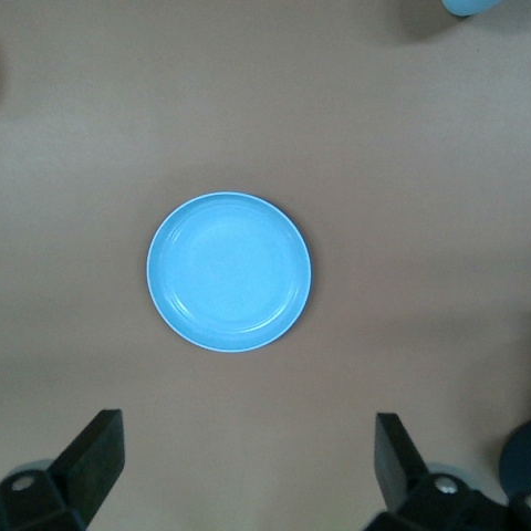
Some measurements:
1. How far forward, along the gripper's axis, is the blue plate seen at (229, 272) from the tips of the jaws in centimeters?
Still 38.0 cm.
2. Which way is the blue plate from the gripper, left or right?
For the blue plate, it's left.
